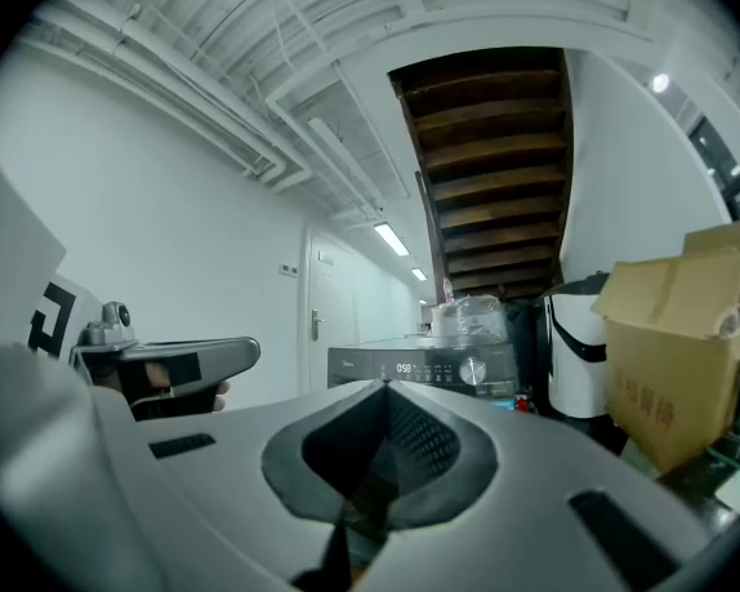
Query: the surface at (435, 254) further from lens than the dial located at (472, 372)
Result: Yes
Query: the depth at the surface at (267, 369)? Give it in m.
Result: Approximately 1.458 metres.
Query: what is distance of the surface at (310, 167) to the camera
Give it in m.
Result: Looks like 1.440 metres.
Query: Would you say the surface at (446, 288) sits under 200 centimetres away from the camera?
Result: Yes
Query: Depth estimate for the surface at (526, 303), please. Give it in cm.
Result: That's 163.6 centimetres.
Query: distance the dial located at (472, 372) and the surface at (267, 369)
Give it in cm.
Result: It's about 155.6 centimetres.
